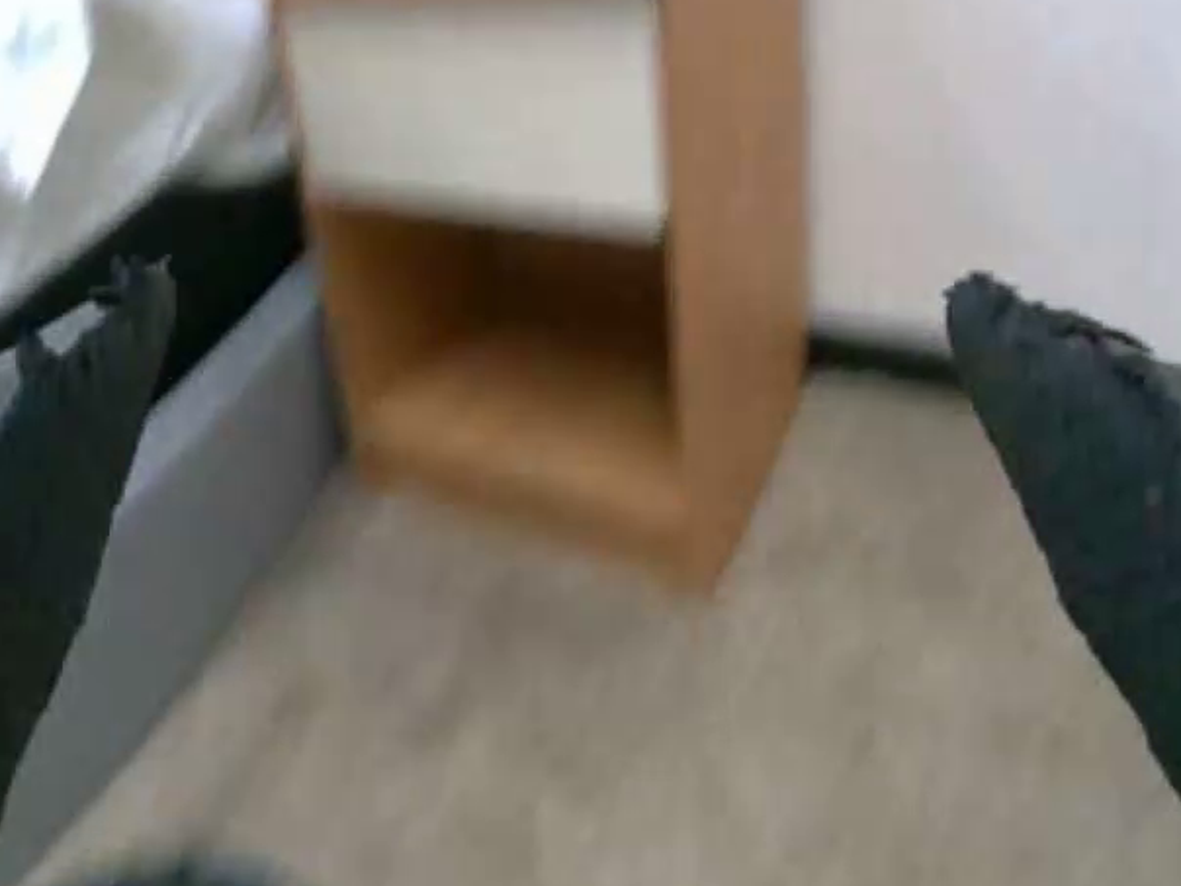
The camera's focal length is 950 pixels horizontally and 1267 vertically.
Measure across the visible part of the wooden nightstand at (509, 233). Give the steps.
Real span ~ 48.5 cm
Opposite edges: (313, 240), (803, 224)
Span in the image = sqrt((803 - 313)**2 + (240 - 224)**2) = 490 px
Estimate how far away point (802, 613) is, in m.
0.798
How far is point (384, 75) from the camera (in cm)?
80.6
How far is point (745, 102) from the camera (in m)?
0.810
